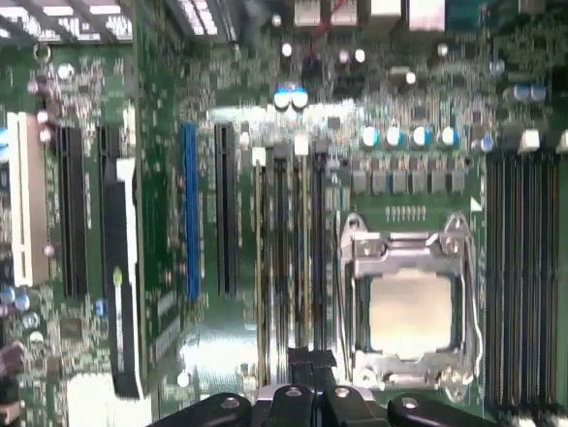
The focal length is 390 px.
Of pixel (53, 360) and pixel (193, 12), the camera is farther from pixel (53, 360).
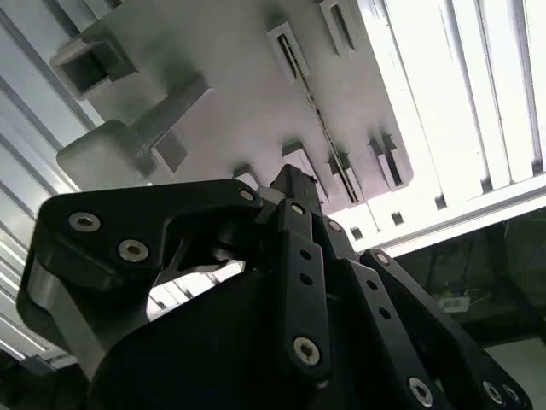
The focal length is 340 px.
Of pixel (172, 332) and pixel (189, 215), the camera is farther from pixel (189, 215).
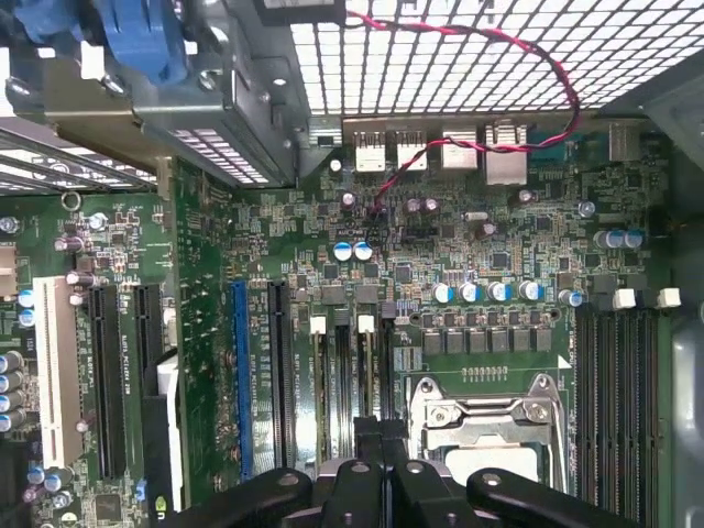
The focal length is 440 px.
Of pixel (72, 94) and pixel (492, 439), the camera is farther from pixel (492, 439).
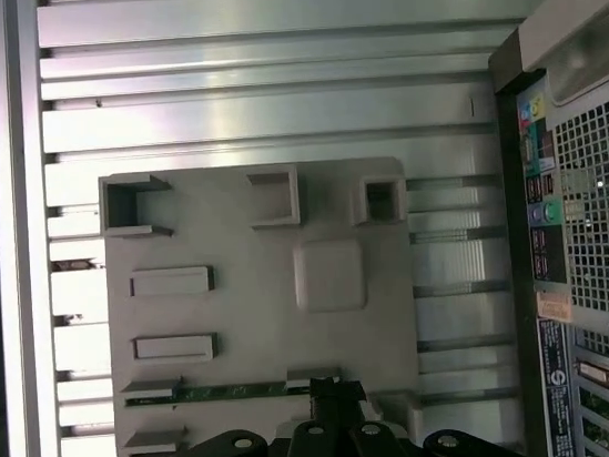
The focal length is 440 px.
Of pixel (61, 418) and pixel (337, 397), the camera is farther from pixel (61, 418).
